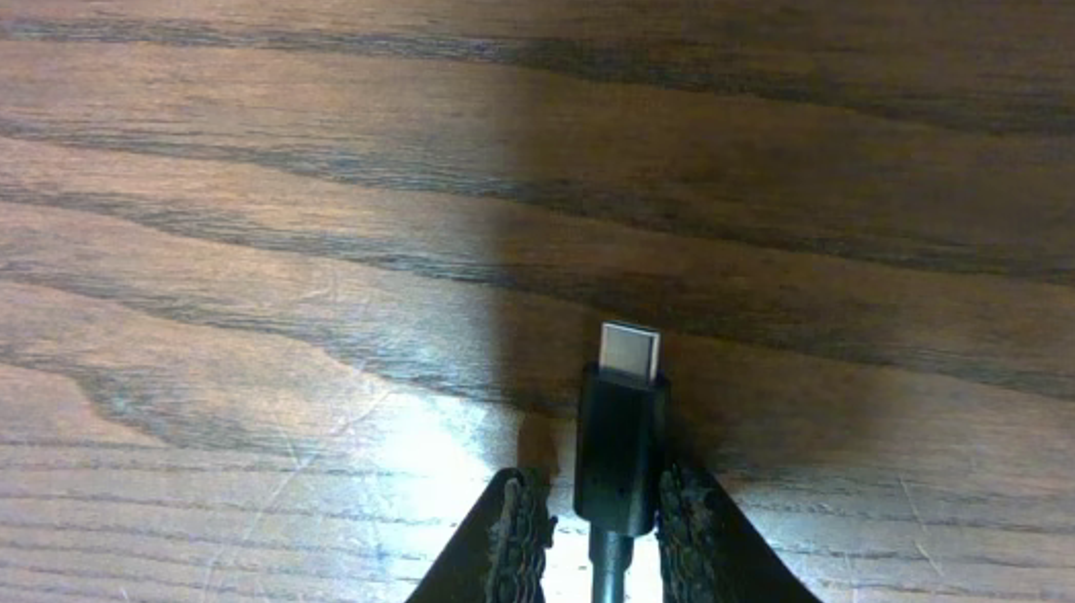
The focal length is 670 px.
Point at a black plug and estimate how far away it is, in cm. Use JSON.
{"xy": [626, 388], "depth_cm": 8.9}
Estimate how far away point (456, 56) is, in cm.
8.6
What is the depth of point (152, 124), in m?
0.094
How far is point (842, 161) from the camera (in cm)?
8.3
